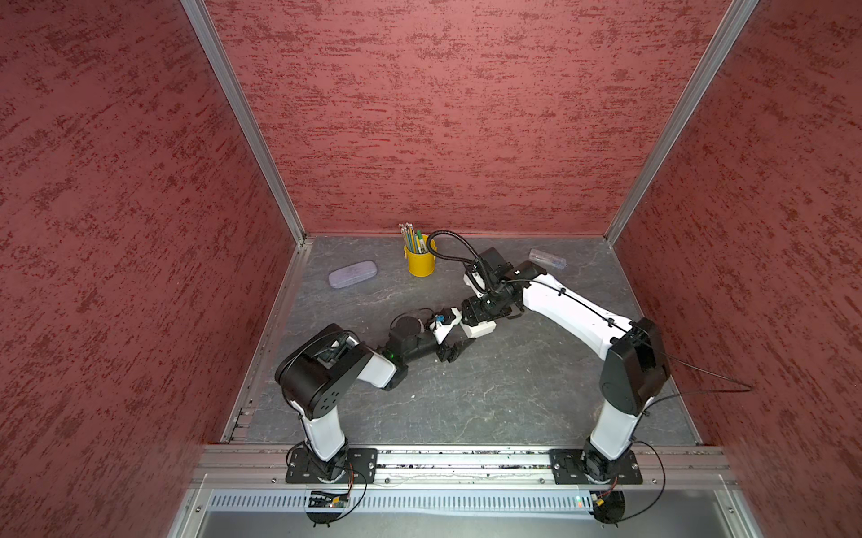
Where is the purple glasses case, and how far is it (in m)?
(344, 275), 1.074 m
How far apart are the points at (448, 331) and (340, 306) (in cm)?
42.8
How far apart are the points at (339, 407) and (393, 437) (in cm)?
16.5
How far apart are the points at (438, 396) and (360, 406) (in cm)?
20.5
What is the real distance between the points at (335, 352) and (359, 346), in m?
0.056
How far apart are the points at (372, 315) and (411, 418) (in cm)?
33.2
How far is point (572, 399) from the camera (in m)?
0.869
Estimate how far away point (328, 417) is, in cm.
56.4
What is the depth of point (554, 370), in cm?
91.2
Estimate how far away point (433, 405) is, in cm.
84.8
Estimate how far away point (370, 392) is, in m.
0.866
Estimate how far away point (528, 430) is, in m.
0.814
